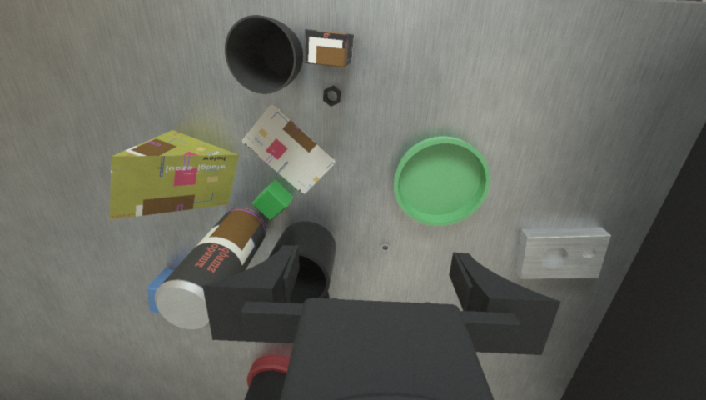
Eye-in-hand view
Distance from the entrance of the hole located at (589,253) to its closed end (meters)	0.004 meters
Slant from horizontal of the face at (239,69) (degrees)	88 deg
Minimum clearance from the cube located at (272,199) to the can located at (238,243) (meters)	0.020 meters
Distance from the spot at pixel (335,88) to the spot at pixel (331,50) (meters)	0.069 meters
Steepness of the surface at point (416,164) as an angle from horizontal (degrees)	0 deg
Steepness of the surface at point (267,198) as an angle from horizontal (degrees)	1 deg
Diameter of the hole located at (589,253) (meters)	0.013 meters
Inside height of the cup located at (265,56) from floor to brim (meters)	0.057 meters
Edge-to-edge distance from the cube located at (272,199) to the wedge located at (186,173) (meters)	0.031 meters
